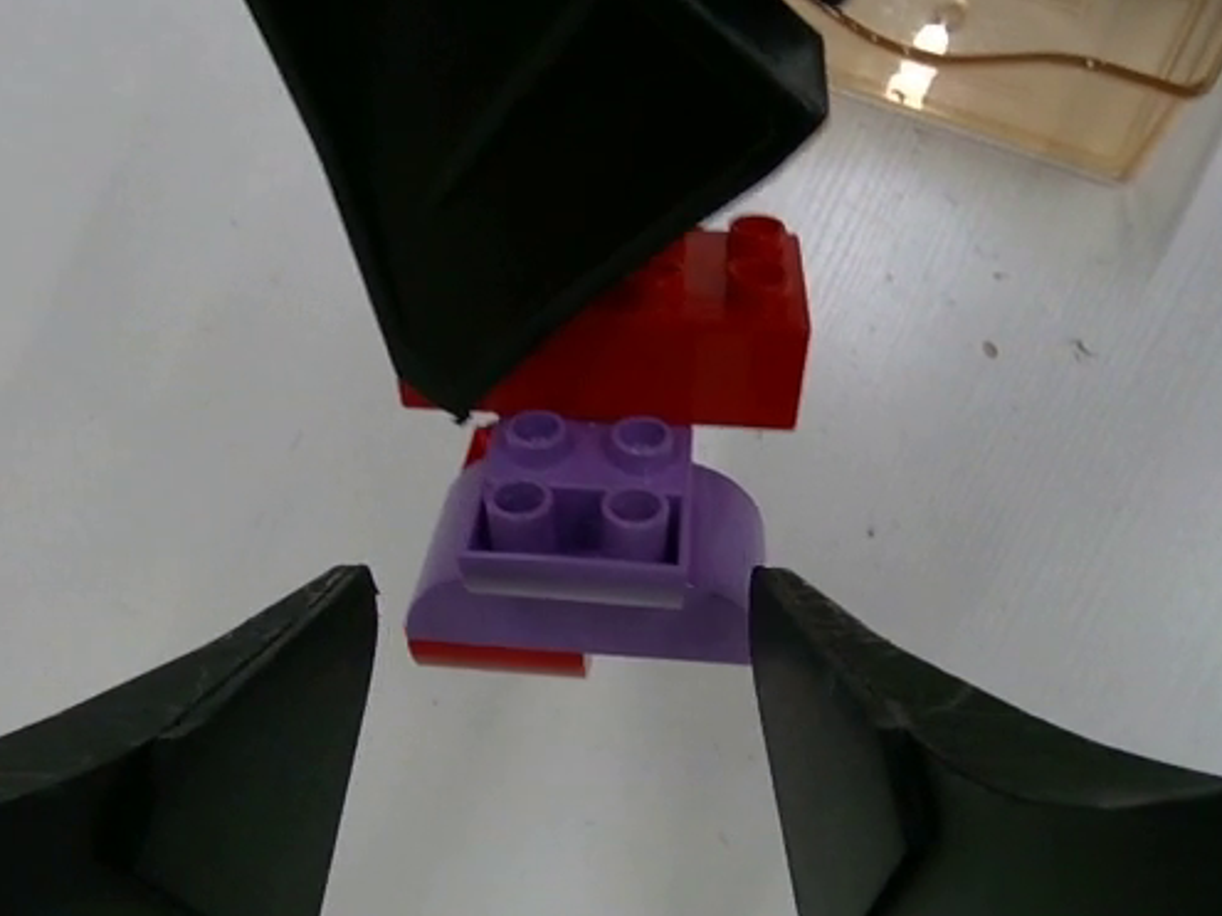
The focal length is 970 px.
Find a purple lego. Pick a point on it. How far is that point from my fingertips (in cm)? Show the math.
Where the fingertips would meet: at (554, 588), depth ≈ 14.9 cm
Purple lego: at (588, 541), depth ≈ 14.8 cm
Ahead = object depth - fingertip depth = 14.8 - 14.9 = -0.1 cm
Right of the fingertips ≈ 0.5 cm
Down from the fingertips ≈ -0.7 cm
Distance = √(ahead² + right² + down²) = √((-0.1)² + 0.5² + (-0.7)²) = 0.9 cm
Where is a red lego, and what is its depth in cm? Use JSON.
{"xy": [697, 339], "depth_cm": 14.3}
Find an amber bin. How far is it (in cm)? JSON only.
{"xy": [1082, 6], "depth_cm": 31.7}
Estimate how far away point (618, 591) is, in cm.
14.1
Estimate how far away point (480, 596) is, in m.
0.153
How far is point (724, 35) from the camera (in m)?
0.091
